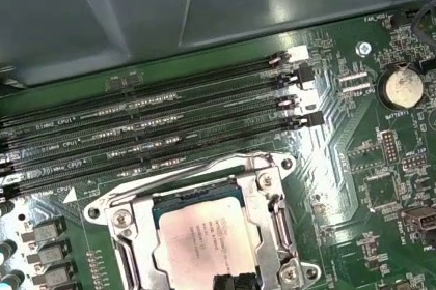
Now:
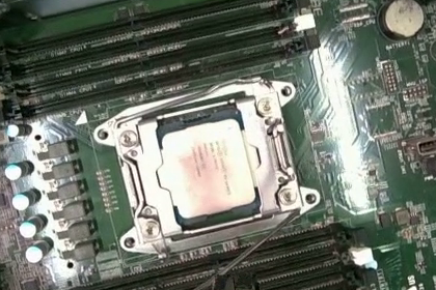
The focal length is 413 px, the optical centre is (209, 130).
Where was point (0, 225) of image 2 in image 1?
out of view
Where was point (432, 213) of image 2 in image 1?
[431, 284]
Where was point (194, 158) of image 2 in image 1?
[193, 239]
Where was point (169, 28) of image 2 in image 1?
[165, 99]
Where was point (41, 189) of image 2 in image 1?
[24, 271]
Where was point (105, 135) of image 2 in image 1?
[96, 213]
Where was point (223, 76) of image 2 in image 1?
[222, 148]
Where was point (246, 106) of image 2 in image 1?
[246, 181]
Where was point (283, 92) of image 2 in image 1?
[284, 165]
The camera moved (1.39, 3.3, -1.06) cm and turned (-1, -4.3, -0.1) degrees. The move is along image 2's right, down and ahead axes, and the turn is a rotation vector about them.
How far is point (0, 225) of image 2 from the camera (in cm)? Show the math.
Same point in image 1: out of view, so can't triangulate
Depth by eye ≈ 20.7 cm
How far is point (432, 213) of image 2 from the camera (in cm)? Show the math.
Same point in image 1: (431, 284)
Lens distortion: small
With the camera's turn undone = (431, 284) rotated by (1, 4.3, 0.1) degrees = (471, 283)
Disparity in y = 283 − 213 = 70 px
Pixels from centre = 283 − 130 = 153 px
Depth = (focal length × move down − pixels from centre × move ahead) ÷ disparity = (413 × 3.3 − 153 × (-1.06)) ÷ 70 = (1362.9 − (-162.18)) ÷ 70 = 1525.08 ÷ 70 = 21.8 cm
